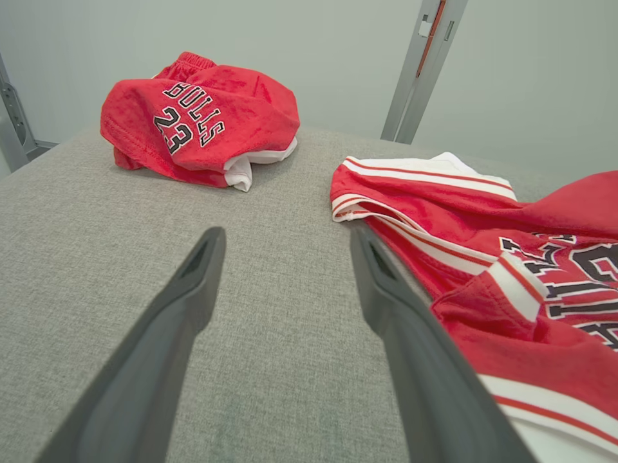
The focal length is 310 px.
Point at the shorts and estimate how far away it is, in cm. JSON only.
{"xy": [201, 121], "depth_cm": 27.3}
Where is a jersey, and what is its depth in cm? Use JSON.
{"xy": [575, 211], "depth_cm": 25.0}
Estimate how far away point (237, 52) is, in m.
0.683
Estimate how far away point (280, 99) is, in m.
0.343
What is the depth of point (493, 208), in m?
0.255
